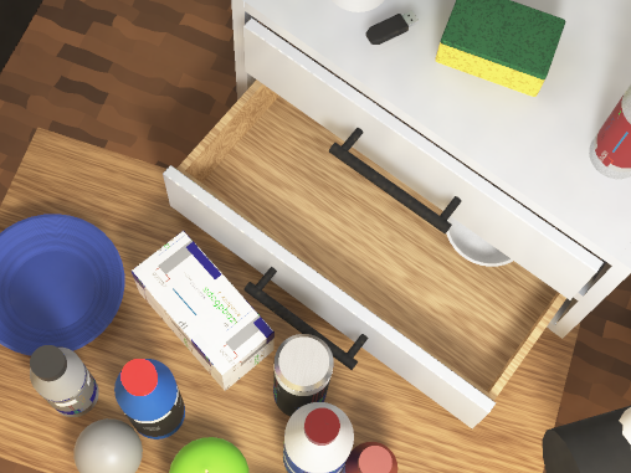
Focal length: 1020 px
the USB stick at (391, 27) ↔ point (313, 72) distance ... 8.1 cm
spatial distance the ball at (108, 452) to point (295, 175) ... 35.1 cm
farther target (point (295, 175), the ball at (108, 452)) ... point (295, 175)
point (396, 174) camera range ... 97.8 cm
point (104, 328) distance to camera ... 101.5 cm
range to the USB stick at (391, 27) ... 91.8 cm
